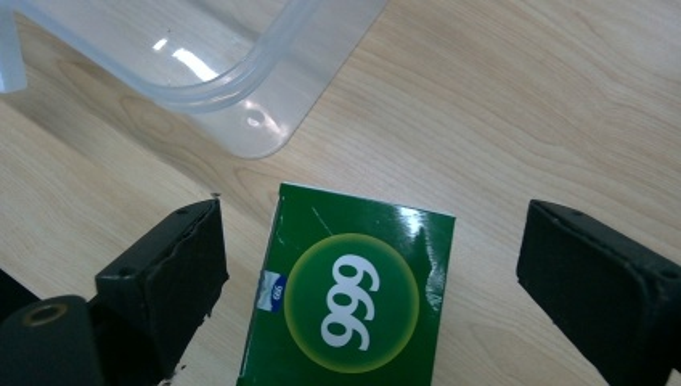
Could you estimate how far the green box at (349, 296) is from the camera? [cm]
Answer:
13.9
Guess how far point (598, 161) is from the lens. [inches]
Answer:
8.9
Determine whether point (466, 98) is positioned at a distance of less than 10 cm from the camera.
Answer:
no
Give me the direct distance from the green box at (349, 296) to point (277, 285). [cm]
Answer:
2.9
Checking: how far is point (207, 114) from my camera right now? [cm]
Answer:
23.5
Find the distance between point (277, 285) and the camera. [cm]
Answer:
14.0
